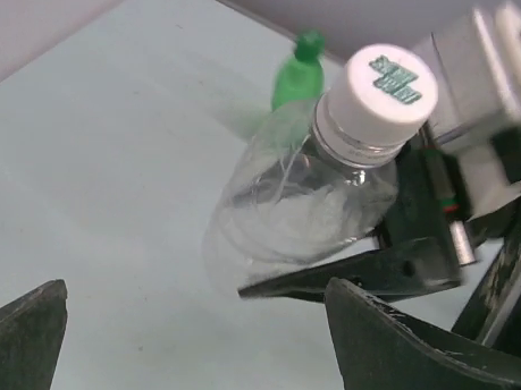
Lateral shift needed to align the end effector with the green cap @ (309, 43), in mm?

Right: 121 millimeters

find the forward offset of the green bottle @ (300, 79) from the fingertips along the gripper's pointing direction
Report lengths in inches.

15.5 inches

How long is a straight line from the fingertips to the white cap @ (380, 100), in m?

0.082 meters

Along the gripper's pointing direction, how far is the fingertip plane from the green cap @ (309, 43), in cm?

38.7 centimeters

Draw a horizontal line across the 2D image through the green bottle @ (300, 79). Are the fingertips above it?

No

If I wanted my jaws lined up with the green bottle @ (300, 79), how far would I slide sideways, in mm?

Right: 120 millimeters

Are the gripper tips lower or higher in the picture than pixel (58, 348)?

Higher

